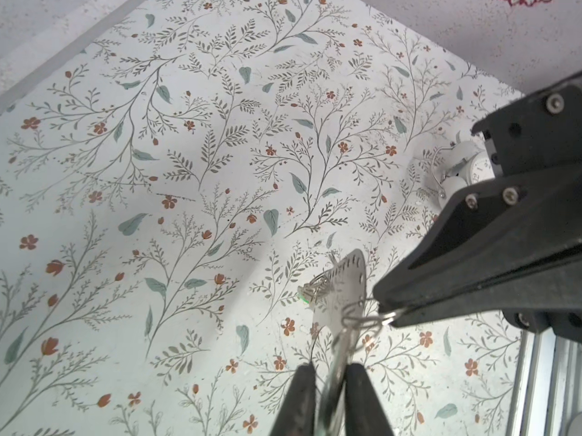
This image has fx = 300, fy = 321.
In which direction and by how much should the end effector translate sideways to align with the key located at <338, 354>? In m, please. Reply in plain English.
I'd say 0.003 m right.
